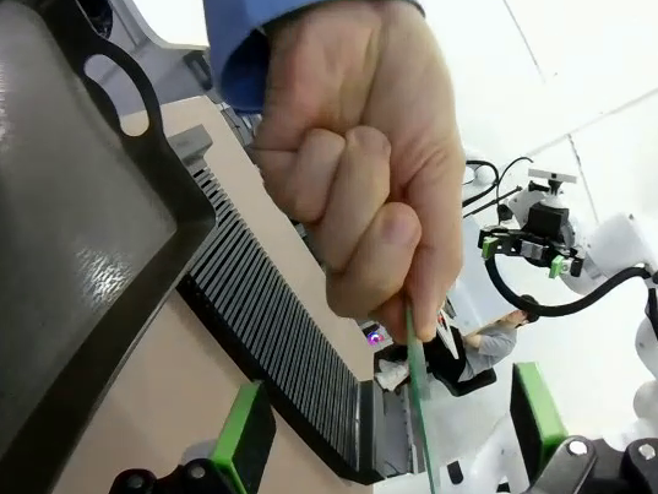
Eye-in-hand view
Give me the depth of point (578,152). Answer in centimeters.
390.0 cm
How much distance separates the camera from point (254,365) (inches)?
17.9 in
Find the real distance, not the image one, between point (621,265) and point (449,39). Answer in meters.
3.535 m
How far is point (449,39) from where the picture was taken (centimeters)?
356.3 cm
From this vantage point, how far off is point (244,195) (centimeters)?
64.7 cm
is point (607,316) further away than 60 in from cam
Yes
